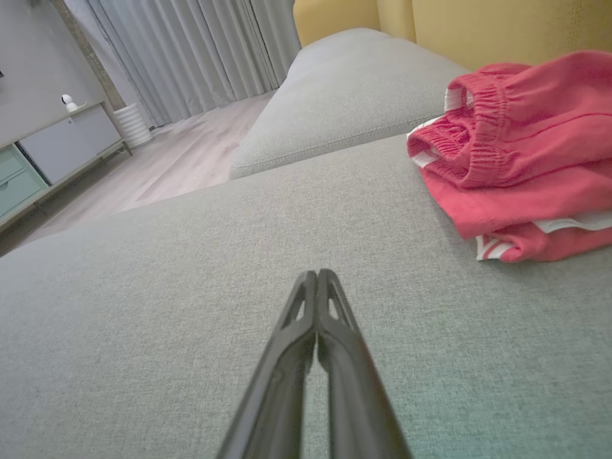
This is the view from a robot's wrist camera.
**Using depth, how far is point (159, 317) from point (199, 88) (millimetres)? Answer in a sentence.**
A string stretched from point (159, 317) to point (199, 88) would measure 3935 mm.

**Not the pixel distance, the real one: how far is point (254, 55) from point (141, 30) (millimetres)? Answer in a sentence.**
The real-world distance between point (254, 55) and point (141, 30) is approximately 1181 mm.

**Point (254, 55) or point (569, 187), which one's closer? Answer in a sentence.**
Of point (569, 187) and point (254, 55), the shallower in depth is point (569, 187).

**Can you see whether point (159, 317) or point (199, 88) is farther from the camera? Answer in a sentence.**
Seen from the camera, of point (159, 317) and point (199, 88) the further one is point (199, 88).

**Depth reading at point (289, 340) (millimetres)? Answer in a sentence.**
In this image, the depth of point (289, 340) is roughly 73 mm.

